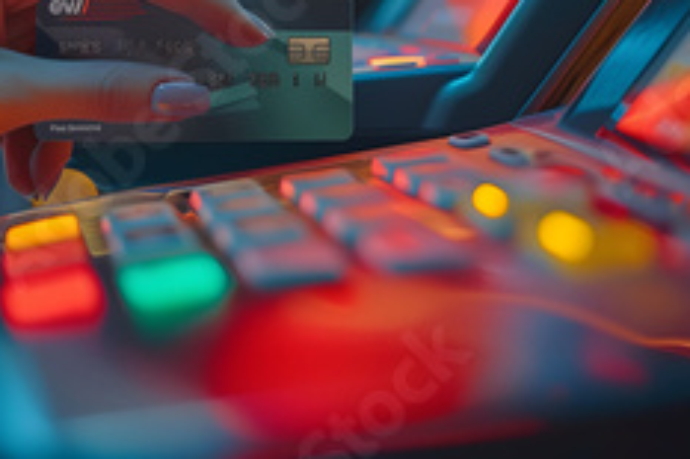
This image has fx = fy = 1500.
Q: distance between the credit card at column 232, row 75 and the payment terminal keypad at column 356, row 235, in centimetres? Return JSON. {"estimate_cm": 9.4}
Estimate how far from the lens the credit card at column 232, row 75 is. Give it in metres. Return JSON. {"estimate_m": 0.405}
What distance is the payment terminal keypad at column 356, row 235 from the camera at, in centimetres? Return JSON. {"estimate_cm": 32.1}
